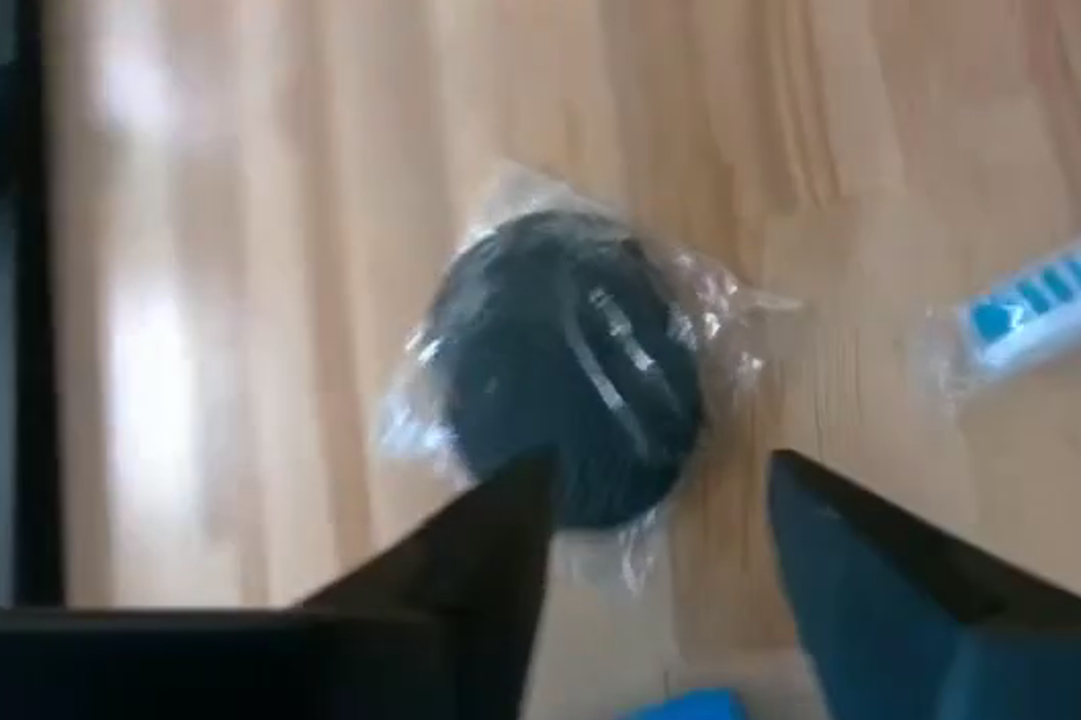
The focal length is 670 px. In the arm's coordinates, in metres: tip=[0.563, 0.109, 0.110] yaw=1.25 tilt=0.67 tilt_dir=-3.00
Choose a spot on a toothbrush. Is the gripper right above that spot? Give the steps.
Toothbrush: pixel (1073, 297)
Spot straight below the gripper: (738, 507)
Gap right in the image: about 0.084 m
Gap up in the image: about 0.048 m
Image right, in the arm's axes = (cos(yaw), sin(yaw)) = (cos(1.25), sin(1.25)) = (0.315, 0.949)
Image up, in the arm's axes = (-sin(yaw), cos(yaw)) = (-0.949, 0.315)
Move = gap right * image right + gap up * image up = 0.084 * (0.315, 0.949) + 0.048 * (-0.949, 0.315) = (-0.019, 0.095) m
New position = tip + move = (0.563, 0.109) + (-0.019, 0.095) = (0.544, 0.204) m
Distance to move = sqrt((-0.019)^2 + 0.095^2) = 0.097 m
Lined up (within 0.02 m)? 0.097 >= 0.02, so no
